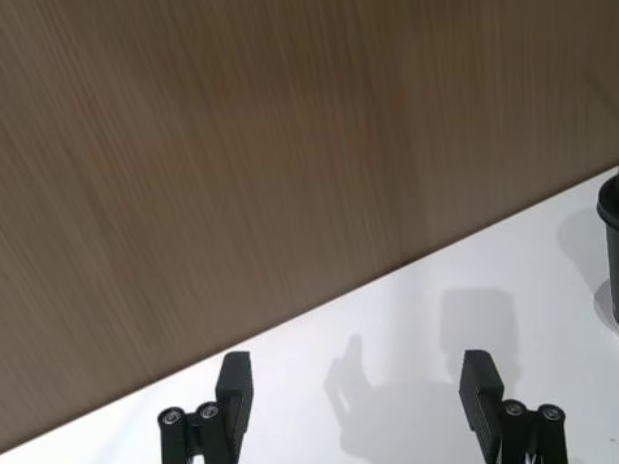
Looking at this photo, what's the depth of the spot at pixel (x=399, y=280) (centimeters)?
42.5 centimeters.
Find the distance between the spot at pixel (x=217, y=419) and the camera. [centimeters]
I'd say 15.1 centimeters.
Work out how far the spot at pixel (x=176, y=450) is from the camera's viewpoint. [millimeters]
Maybe 142 millimeters.
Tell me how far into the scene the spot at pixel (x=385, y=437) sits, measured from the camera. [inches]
Somewhere near 11.2 inches.
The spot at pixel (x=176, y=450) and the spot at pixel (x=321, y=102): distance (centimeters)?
They're about 27.5 centimeters apart.
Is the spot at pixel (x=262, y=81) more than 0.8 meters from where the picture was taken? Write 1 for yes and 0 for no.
0
